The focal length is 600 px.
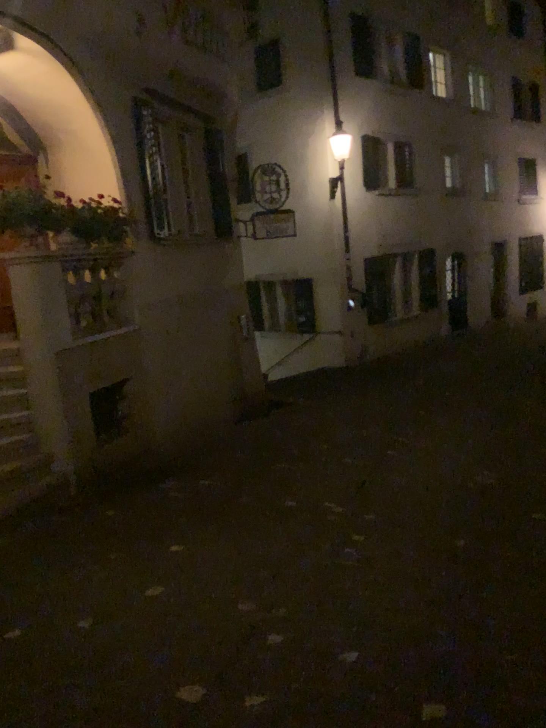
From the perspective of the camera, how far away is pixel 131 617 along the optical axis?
334 cm

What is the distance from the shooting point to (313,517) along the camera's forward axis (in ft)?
16.0

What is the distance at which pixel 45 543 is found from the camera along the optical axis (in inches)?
173

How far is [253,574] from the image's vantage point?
3863 mm

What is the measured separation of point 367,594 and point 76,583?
1794mm

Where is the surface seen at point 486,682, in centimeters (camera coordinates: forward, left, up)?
(260, -93, -141)

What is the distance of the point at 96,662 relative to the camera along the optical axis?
2.91 meters

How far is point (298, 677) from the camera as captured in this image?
107 inches

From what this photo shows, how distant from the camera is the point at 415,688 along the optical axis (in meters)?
2.58

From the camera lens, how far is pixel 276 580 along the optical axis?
3.77 meters

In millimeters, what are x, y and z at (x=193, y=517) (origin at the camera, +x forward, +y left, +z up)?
(4918, 641, -1322)

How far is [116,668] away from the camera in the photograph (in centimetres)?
286

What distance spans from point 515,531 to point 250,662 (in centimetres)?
230

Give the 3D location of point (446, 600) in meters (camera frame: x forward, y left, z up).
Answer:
(3.35, -0.97, -1.36)
